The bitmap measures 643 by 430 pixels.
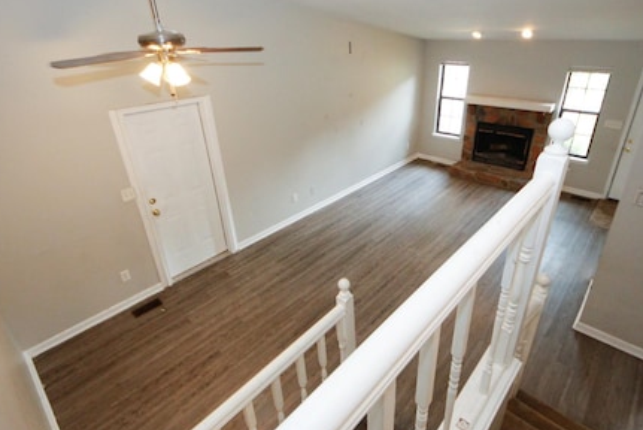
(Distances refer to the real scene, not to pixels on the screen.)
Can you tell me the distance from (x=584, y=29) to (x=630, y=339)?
3.57 m

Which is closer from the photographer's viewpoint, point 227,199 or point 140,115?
point 140,115

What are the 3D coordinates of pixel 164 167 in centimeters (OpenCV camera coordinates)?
(-155, -50, 353)

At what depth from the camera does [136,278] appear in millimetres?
3662

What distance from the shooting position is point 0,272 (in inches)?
113

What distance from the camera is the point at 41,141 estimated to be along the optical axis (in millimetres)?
2764

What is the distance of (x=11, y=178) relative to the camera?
2.73 meters

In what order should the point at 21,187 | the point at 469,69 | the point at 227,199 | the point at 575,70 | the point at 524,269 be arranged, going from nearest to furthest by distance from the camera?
the point at 524,269
the point at 21,187
the point at 227,199
the point at 575,70
the point at 469,69

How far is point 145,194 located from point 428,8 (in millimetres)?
3420

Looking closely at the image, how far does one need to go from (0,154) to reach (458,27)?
5.15 metres

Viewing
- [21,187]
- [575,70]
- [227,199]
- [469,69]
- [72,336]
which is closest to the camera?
[21,187]

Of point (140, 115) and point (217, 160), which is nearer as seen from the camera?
point (140, 115)

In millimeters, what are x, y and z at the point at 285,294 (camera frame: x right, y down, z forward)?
(-351, 843, 3742)

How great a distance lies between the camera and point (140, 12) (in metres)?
2.88

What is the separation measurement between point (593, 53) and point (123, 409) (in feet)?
23.3

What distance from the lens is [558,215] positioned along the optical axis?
15.9 feet

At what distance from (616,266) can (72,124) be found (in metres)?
4.67

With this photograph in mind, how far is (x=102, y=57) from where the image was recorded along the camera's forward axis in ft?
5.80

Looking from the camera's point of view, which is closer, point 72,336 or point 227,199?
point 72,336

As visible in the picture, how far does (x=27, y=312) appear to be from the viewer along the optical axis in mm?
3084

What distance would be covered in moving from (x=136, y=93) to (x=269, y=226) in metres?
2.28

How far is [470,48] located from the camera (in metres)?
5.82

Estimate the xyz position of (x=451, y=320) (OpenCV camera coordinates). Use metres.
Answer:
(1.25, 0.98, 3.14)
